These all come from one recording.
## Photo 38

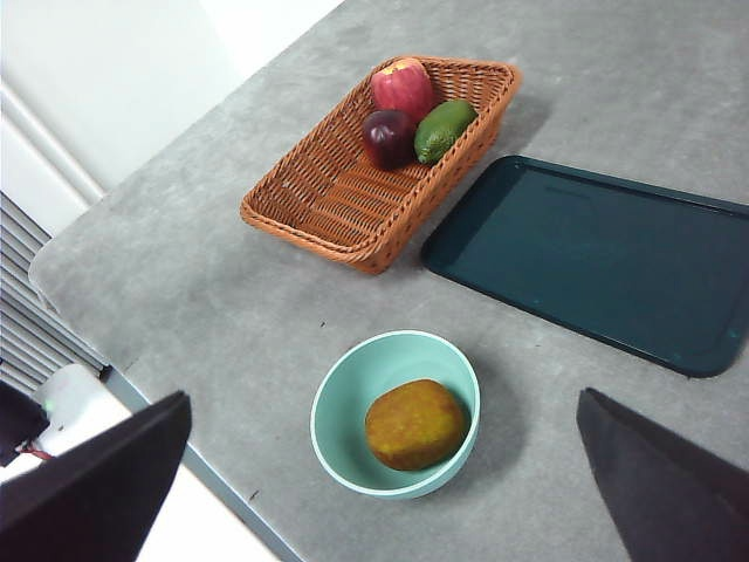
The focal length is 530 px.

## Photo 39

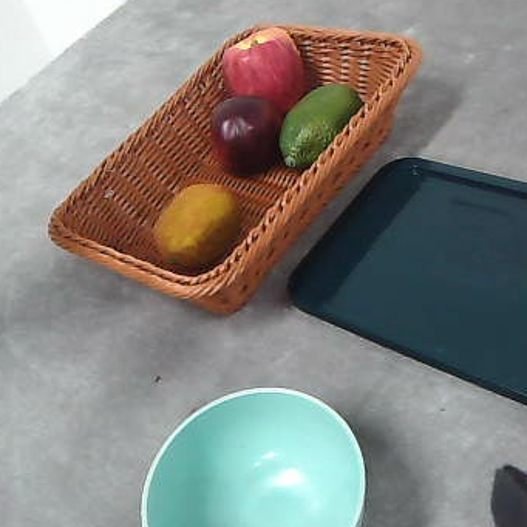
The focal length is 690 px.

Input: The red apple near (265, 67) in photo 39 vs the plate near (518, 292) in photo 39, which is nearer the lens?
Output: The plate.
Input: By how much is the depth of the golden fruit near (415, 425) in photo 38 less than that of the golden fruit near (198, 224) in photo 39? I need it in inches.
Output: 6.0 inches.
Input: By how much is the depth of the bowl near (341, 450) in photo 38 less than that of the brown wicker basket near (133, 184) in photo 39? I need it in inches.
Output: 8.4 inches.
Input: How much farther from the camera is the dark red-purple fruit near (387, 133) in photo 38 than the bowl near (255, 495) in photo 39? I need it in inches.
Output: 5.5 inches.
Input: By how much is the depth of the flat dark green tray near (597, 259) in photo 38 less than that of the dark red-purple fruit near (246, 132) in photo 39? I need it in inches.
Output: 4.3 inches.
